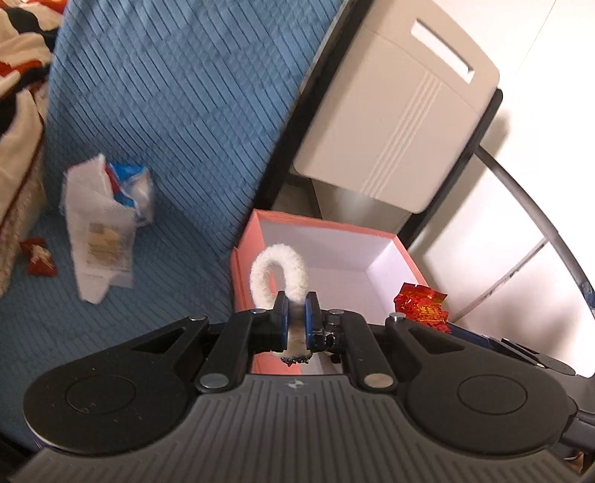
> What distance separates point (155, 288) from the camera, in m?
0.356
> I'm wondering how far point (181, 404) is from point (302, 288). Answer in m.
0.105
> Hey, which is nearer the camera, point (181, 404) or point (191, 104)?
point (181, 404)
> Identify the one closer to the camera: point (415, 216) or point (302, 288).
point (302, 288)
> Is it point (319, 54) or point (419, 117) that's farther from the camera?
point (419, 117)
